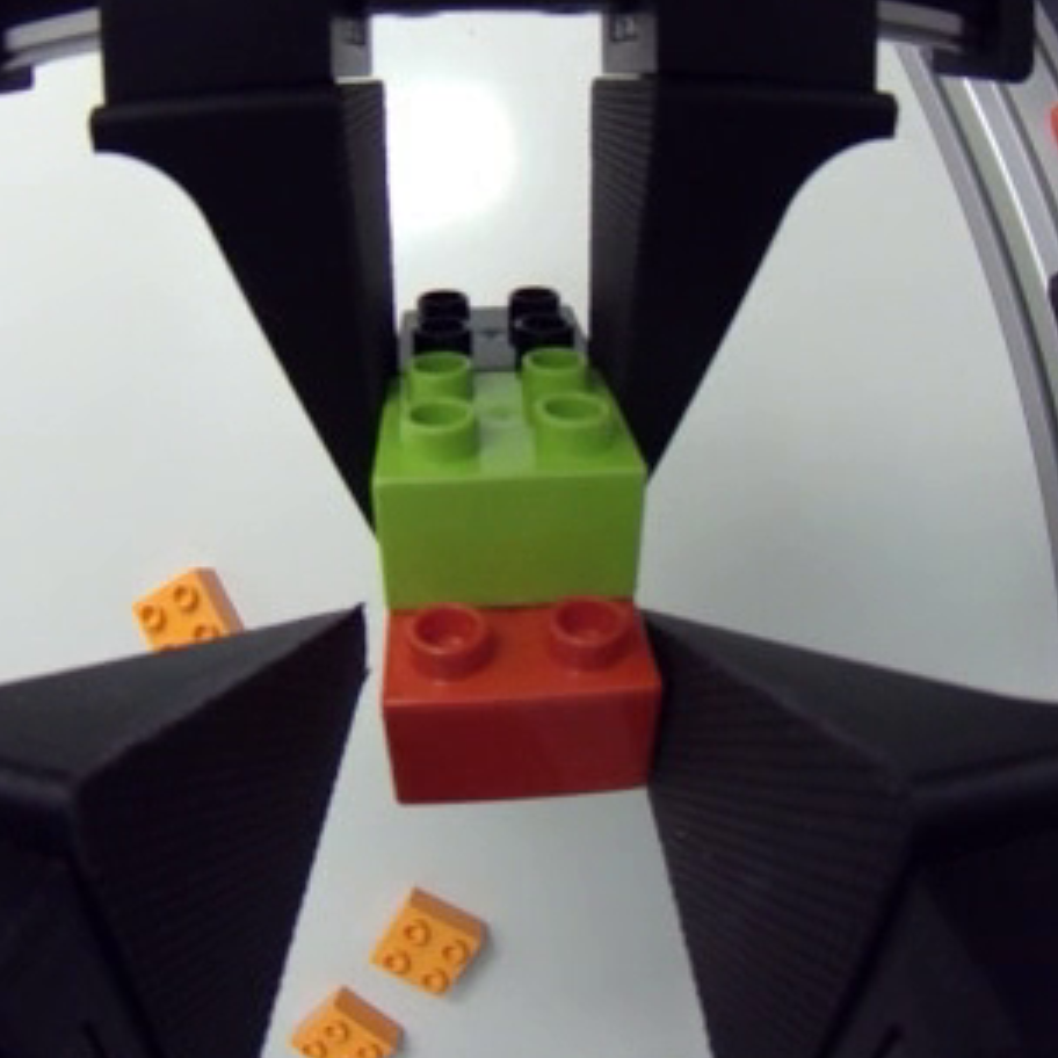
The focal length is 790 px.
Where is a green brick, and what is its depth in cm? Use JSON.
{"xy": [509, 464], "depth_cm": 9.1}
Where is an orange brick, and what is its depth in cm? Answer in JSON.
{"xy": [433, 941], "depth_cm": 24.2}
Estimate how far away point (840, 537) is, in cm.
27.9
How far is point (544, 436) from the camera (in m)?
0.09
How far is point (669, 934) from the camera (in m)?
0.26
